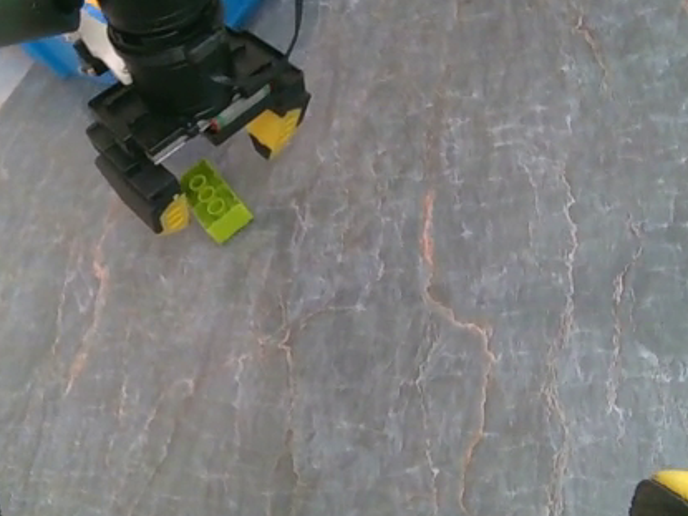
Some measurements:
> How far is pixel x=489, y=274 from me, looking through this camera?
Pixel x=489, y=274 sits about 382 mm away.
> how far away is pixel x=537, y=404 from the camera in this shot
About 337 mm.
> depth check: pixel x=241, y=14 beyond pixel x=358, y=408? (Y/N)
Y
> Which one's further back, pixel x=174, y=425 or pixel x=87, y=209?
It would be pixel x=87, y=209.
> How far would I have to move to get from pixel x=87, y=209 to pixel x=241, y=14 in a straight line?
Roughly 216 mm in a straight line.
> What depth would a depth sensor at the camera report for pixel x=670, y=140?
About 386 mm.
